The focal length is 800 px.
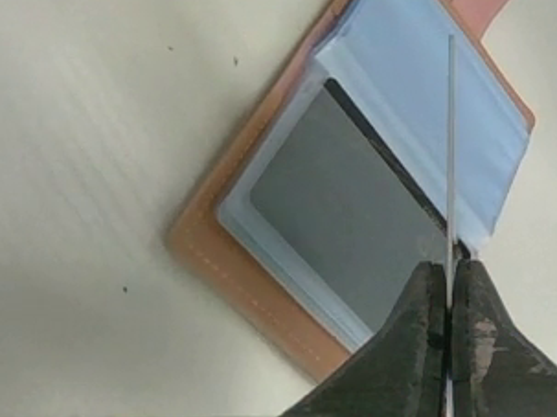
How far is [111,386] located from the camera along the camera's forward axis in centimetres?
19.5

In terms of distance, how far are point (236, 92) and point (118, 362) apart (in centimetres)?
8.1

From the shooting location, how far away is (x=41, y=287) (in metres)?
0.189

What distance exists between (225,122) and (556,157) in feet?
0.604

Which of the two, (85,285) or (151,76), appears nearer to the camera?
(85,285)

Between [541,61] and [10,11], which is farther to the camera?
[541,61]

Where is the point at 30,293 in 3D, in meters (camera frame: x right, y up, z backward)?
(-0.051, -0.018, -0.188)

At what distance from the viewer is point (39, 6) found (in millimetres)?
200

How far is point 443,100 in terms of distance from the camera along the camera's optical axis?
0.281 meters

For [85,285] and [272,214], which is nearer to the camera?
[85,285]

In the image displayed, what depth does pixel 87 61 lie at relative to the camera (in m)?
0.206

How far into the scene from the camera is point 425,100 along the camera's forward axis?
10.81 inches

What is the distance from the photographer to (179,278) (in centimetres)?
21.1

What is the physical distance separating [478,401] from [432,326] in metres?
0.027

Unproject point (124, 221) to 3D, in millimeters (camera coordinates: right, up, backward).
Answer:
(-35, -3, -205)

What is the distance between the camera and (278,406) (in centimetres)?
22.4

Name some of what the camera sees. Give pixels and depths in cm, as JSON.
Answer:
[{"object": "holder", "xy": [313, 190], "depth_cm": 23.3}]
